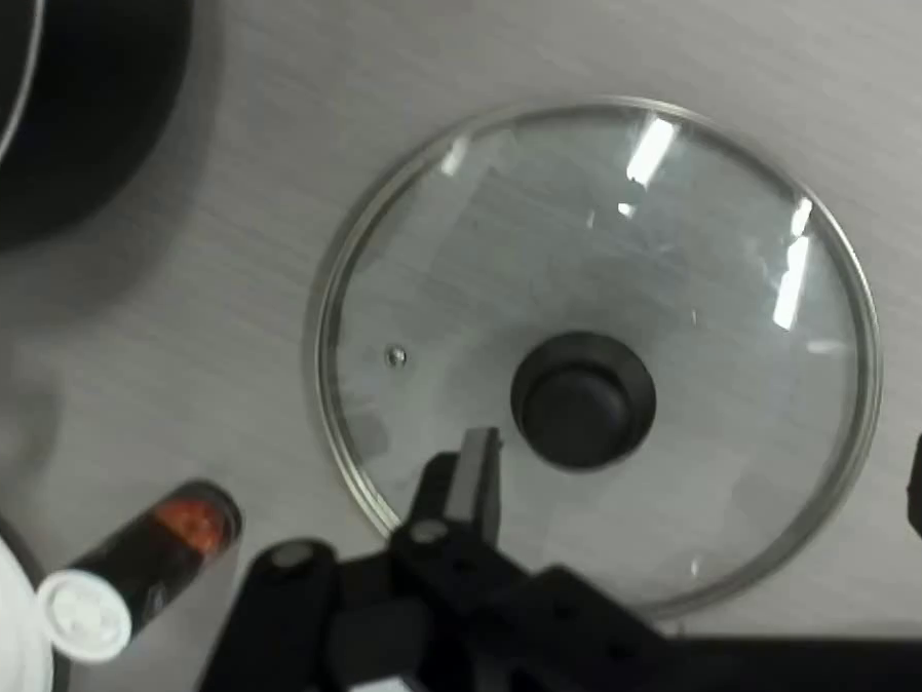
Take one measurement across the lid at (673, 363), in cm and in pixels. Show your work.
Real size ≈ 25.0 cm
Edge pixels: (334, 257), (872, 426)
Size in the image = √((872 − 334)² + (426 − 257)²) = 564 px
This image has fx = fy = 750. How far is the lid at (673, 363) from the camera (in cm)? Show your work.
Distance = focal length × real size ÷ size in the image = 750 × 25.0 ÷ 564 = 33.2 cm
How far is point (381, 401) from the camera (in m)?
0.358
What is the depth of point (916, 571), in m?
0.346
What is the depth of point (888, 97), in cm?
29.5
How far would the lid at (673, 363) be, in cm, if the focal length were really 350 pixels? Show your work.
Distance = focal length × real size ÷ size in the image = 350 × 25.0 ÷ 564 = 15.5 cm
